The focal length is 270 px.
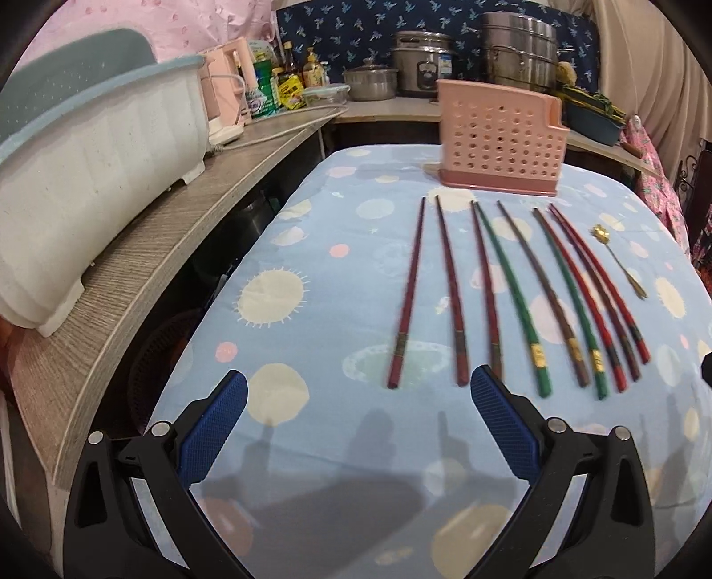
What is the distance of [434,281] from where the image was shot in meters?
0.224

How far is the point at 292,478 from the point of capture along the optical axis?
130 mm

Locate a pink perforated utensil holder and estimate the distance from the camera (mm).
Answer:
(501, 143), 278 mm

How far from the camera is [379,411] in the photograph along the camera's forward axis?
0.511 feet

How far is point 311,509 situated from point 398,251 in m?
0.221

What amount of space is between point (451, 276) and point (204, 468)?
216mm

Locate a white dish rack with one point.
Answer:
(89, 187)

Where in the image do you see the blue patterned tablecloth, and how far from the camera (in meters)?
[312, 446], 0.144 meters

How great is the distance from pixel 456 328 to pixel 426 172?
0.277 m

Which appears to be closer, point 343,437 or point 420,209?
point 343,437

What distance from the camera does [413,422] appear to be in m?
0.148

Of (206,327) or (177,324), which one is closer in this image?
(206,327)

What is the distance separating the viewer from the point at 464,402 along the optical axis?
0.496ft

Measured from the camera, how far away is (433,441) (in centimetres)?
13.8

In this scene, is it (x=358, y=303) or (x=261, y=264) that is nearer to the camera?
(x=358, y=303)

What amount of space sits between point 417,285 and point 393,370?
8.1 cm

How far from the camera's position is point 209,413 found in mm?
77

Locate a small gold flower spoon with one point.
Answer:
[621,263]

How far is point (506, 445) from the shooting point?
0.240ft

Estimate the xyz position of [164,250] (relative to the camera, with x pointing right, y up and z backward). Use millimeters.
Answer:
(-168, 34, -195)

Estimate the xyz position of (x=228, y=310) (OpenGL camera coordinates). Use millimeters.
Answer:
(-117, -19, -229)

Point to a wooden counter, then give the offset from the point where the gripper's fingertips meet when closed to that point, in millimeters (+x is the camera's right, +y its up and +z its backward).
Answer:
(147, 250), offset (-199, 71, -72)
